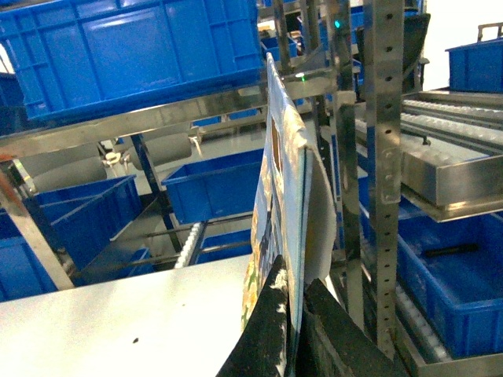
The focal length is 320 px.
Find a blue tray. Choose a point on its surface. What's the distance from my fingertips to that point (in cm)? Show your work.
Where the fingertips would meet: pixel (286, 267), depth ~ 10.0 cm
Blue tray: pixel (84, 63), depth ~ 50.4 cm
Ahead = object depth - fingertip depth = 50.4 - 10.0 = 40.4 cm
Right of the fingertips ~ -28.9 cm
Down from the fingertips ~ -23.8 cm
Total distance = sqrt(ahead**2 + right**2 + down**2) = sqrt(40.4**2 + (-28.9)**2 + (-23.8)**2) = 55.1 cm
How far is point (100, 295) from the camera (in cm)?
66.8
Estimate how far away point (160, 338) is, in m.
0.54
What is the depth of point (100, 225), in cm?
102.7
